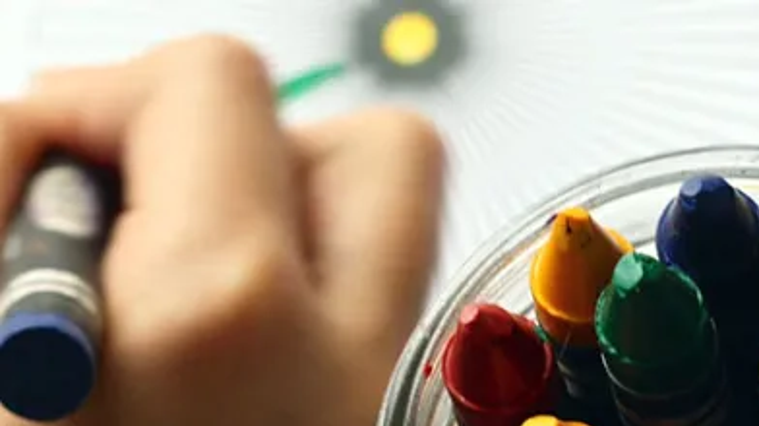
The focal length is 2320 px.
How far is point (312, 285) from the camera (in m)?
0.212
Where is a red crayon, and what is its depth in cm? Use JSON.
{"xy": [496, 388], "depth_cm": 17.0}
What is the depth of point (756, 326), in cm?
17.4
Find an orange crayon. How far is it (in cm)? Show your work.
Position in the image: (576, 304)
Edge pixels: (572, 208), (585, 419)
Size in the image = sqrt((585 - 572)**2 + (419 - 208)**2) = 211 px
Real size ~ 1.6 cm
Distance = focal length * real size / size in the image = 2320 * 1.6 / 211 = 17.6 cm
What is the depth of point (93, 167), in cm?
21.9
